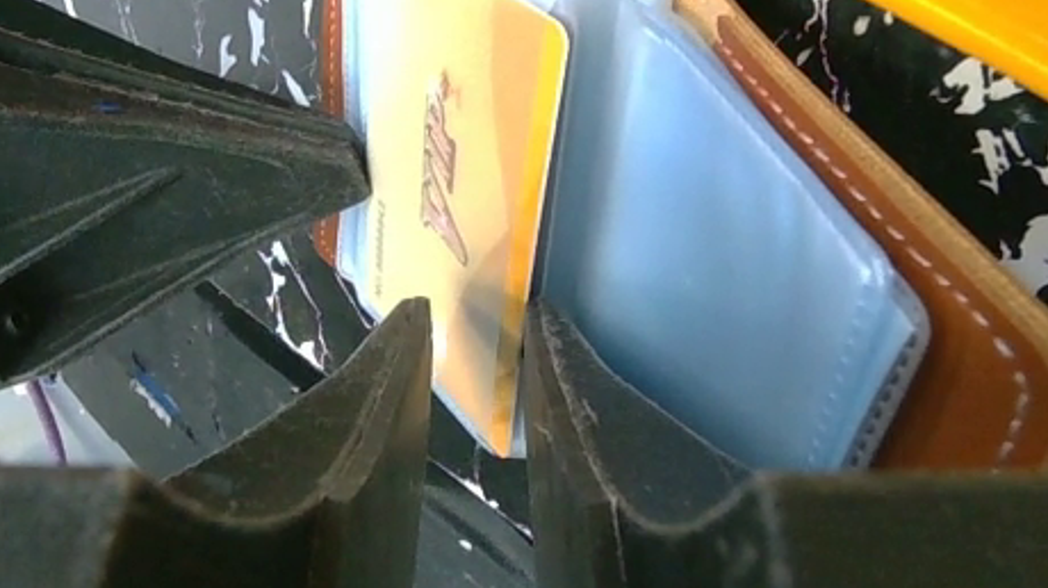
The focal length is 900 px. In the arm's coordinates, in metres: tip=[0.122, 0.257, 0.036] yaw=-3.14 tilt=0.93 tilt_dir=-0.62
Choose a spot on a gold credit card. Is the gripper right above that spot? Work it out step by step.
Gold credit card: at (465, 90)
Spot straight below the gripper: (494, 313)
Gap right in the picture ≈ -0.007 m
Gap up in the picture ≈ 0.038 m
Picture right, in the arm's axes = (cos(yaw), sin(yaw)) = (cos(-3.14), sin(-3.14)) = (-1.000, -0.002)
Picture up, in the arm's axes = (-sin(yaw), cos(yaw)) = (0.002, -1.000)
Move = gap right × picture right + gap up × picture up = -0.007 × (-1.000, -0.002) + 0.038 × (0.002, -1.000) = (0.007, -0.038) m
New position = tip + move = (0.122, 0.257) + (0.007, -0.038) = (0.129, 0.219) m
Length of the move = √(0.007² + (-0.038)²) = 0.039 m
Lined up (within 0.02 m)? 0.039 ≥ 0.02, so no
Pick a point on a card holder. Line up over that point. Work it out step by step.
Card holder: at (1008, 388)
Spot straight below the gripper: (494, 313)
Gap right in the picture ≈ 0.077 m
Gap up in the picture ≈ 0.025 m (as if seen from straight overhead; perspective puts the point's pixel below the landing spot)
Picture right, in the arm's axes = (cos(yaw), sin(yaw)) = (cos(-3.14), sin(-3.14)) = (-1.000, -0.002)
Picture up, in the arm's axes = (-sin(yaw), cos(yaw)) = (0.002, -1.000)
Move = gap right × picture right + gap up × picture up = 0.077 × (-1.000, -0.002) + 0.025 × (0.002, -1.000) = (-0.077, -0.025) m
New position = tip + move = (0.122, 0.257) + (-0.077, -0.025) = (0.045, 0.232) m
Length of the move = √((-0.077)² + (-0.025)²) = 0.081 m
Lined up before moving (within 0.02 m)? 0.081 ≥ 0.02, so no
